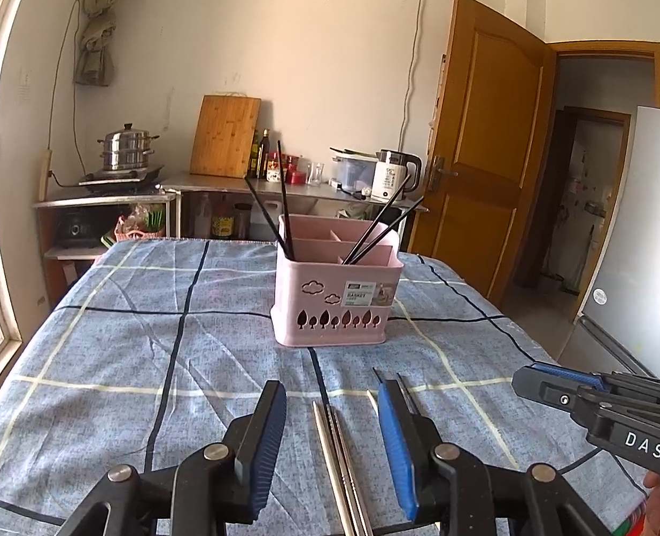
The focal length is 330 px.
From the point at 189,316, how far is the metal chopsticks located at 352,491? Roughly is fine. Say it as you would aloud.
thirty centimetres
Estimate the real-world distance between the point at 437,504 and the point at 541,457. Roughly is fine. Say it as you would aloud.
thirty-one centimetres
Ranking the metal chopsticks located at 352,491 and the point at 554,285 by distance from the camera, which comes out farther?
the point at 554,285
Which has more distance from the camera: the point at 512,61 or the point at 139,300?
the point at 512,61
How far are the point at 139,300 and the point at 554,285 from each other? Roughly is fine. Say it as you would aloud.
three hundred eighty-eight centimetres
Figure out whether the point at 99,198 or the point at 541,457 is nearer the camera.
the point at 541,457
